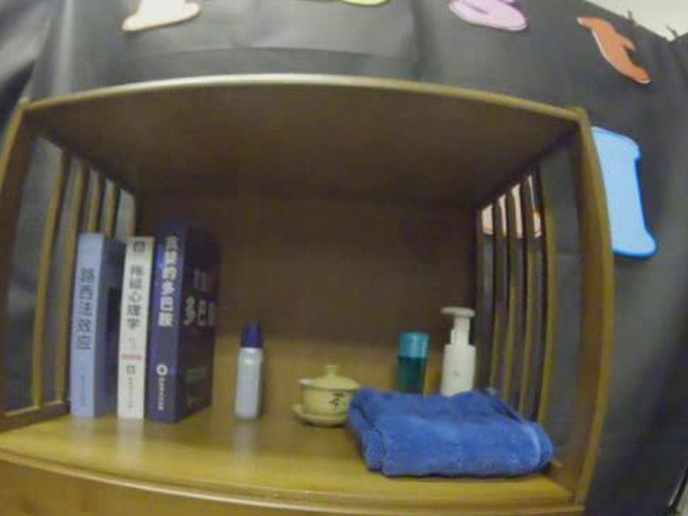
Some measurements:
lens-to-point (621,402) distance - 729 mm
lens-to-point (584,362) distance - 356 mm
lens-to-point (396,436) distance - 356 mm
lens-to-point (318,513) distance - 277 mm
